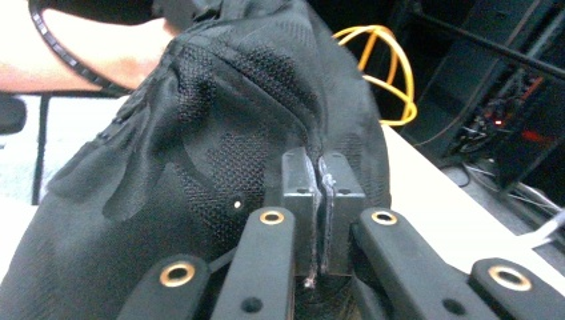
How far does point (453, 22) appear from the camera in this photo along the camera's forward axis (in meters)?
1.352

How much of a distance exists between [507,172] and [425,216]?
1523 mm

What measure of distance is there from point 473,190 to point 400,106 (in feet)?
2.320

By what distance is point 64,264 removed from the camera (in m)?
0.096

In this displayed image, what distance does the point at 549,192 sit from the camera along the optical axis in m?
1.725

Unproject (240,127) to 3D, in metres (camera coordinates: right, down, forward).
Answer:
(-0.016, -0.012, 0.112)

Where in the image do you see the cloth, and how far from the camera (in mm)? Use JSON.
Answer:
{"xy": [220, 134], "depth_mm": 111}

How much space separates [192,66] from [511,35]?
157.6 centimetres

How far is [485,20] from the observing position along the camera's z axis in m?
1.286

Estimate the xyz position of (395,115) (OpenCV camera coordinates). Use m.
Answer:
(0.646, -0.253, 1.653)

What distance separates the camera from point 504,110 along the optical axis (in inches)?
70.13

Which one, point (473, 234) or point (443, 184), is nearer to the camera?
point (473, 234)

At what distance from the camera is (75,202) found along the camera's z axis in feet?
0.376

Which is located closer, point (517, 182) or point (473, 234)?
point (473, 234)

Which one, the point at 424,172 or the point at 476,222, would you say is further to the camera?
the point at 424,172

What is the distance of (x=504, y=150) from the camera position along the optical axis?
1.785 meters

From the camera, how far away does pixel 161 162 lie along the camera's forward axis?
104 mm
